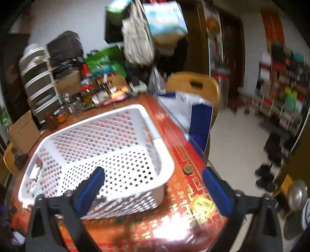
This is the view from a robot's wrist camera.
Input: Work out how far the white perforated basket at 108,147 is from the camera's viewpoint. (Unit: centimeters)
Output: 32.2
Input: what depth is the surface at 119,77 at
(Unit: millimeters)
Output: 1056
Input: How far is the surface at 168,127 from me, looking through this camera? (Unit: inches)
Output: 16.0
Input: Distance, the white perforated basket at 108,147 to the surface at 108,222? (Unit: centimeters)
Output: 20.4
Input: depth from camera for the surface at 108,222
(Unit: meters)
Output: 0.179
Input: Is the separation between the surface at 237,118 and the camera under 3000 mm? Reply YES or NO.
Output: YES.
